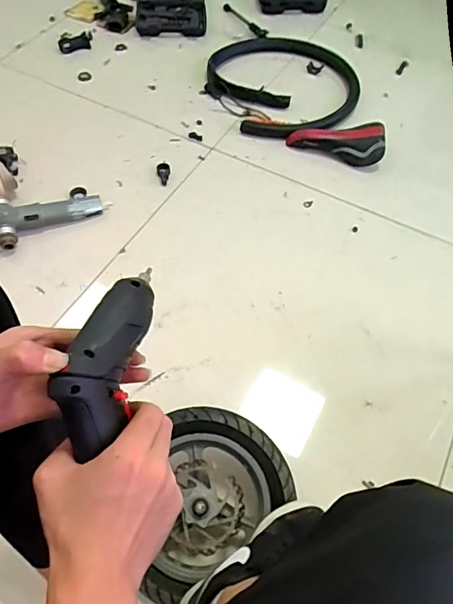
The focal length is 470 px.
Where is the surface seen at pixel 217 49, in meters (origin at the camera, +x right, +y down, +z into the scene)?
(-0.029, -0.847, 1.566)

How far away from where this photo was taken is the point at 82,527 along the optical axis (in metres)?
0.291

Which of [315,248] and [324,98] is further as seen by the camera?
[324,98]

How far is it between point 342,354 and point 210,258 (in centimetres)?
37.6

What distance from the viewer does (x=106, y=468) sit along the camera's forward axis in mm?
298

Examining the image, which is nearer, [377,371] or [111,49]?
[377,371]

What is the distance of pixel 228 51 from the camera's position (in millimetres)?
1569

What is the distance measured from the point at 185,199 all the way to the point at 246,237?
197 millimetres

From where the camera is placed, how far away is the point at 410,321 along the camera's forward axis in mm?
1027

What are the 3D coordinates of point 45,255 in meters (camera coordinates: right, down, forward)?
(-0.423, -0.109, 1.092)

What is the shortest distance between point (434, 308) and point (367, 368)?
0.769ft

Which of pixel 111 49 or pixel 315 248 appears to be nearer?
pixel 315 248

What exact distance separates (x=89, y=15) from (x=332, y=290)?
58.92 inches

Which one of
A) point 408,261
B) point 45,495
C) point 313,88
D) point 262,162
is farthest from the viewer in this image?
point 313,88

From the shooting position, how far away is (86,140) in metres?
1.435

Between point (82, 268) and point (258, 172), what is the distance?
528mm

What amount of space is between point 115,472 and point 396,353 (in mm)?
812

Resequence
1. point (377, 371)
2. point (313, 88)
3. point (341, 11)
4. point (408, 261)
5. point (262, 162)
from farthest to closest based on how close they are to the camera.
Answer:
point (341, 11) → point (313, 88) → point (262, 162) → point (408, 261) → point (377, 371)

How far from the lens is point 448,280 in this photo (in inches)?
42.76

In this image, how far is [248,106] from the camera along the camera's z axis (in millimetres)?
1415

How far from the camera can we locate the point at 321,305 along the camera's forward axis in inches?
40.91

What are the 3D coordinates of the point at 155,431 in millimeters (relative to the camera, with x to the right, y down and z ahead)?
(-50, 90, 324)

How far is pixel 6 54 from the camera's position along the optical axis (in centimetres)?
159.5
